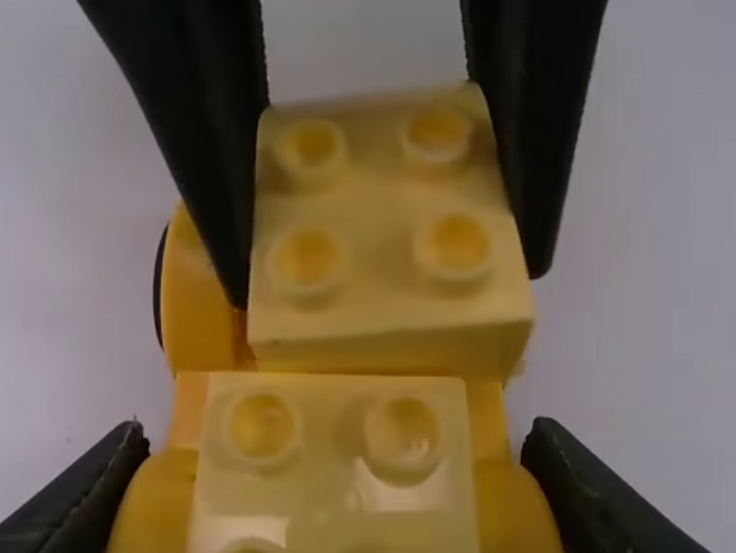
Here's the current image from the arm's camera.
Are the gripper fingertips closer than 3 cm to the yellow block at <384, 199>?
Nope.

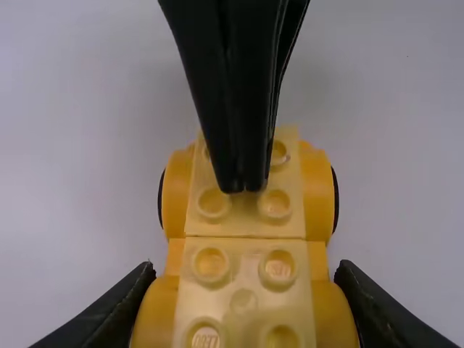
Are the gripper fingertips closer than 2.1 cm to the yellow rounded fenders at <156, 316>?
Nope.

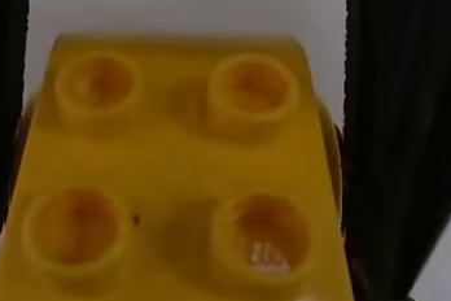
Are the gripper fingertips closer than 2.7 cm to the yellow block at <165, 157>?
Nope.

